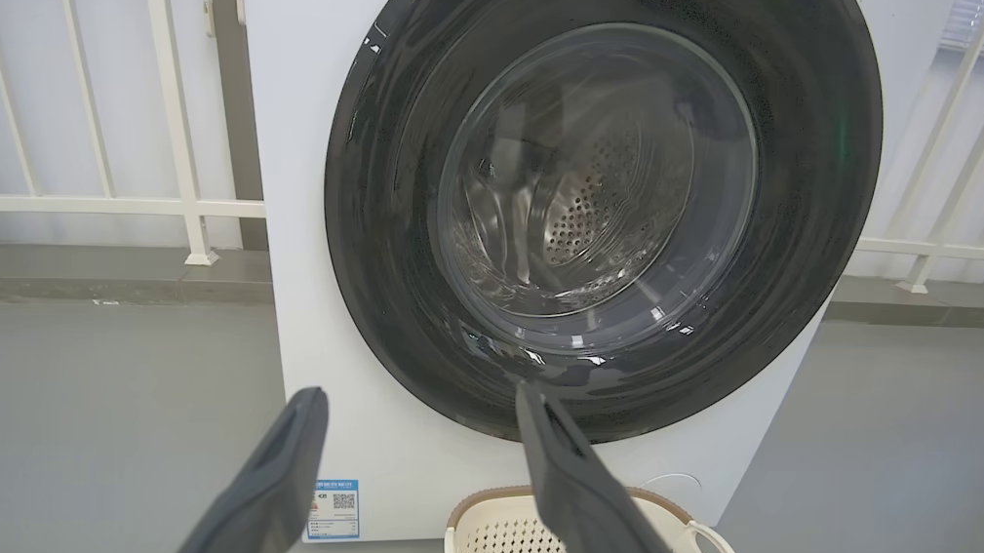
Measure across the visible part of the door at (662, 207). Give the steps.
Physical span ~ 45.7 cm
Endpoints: (325, 207), (869, 207)
Span in pixels = 869 - 325 = 544 px
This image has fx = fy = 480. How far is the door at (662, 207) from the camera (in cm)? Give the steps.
Depth = focal length * physical span / span in pixels = 480 * 45.7 / 544 = 40.3 cm
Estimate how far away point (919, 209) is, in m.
1.29
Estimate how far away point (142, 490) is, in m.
0.66
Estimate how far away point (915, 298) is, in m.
1.34
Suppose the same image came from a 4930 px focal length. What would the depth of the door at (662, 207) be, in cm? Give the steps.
Depth = focal length * physical span / span in pixels = 4930 * 45.7 / 544 = 414.2 cm
